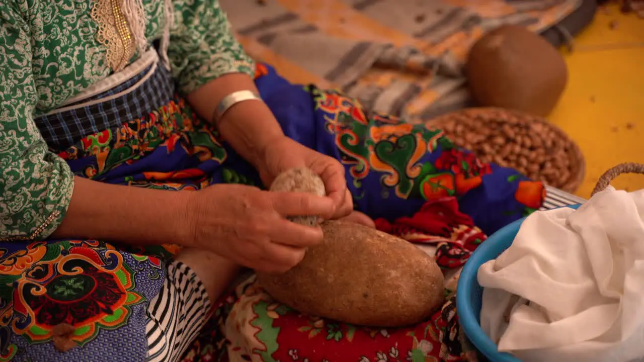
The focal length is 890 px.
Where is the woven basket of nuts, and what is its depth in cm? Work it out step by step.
Position in the image: (517, 144)
Opposite edges: (432, 119), (584, 169)
Size in pixels = sqrt((584 - 432)^2 + (169 - 119)^2) = 160 px
True size ≈ 26.1 cm
Depth = focal length * true size / size in pixels = 890 * 26.1 / 160 = 145.2 cm
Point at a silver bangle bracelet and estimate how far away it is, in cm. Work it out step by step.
Position in the image: (233, 102)
Opposite edges: (213, 113), (253, 91)
Size in pixels = sqrt((253 - 213)^2 + (113 - 91)^2) = 46 px
True size ≈ 6.0 cm
Depth = focal length * true size / size in pixels = 890 * 6.0 / 46 = 116.1 cm
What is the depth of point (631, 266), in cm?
82.9
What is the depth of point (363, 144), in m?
1.147
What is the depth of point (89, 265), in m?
0.926
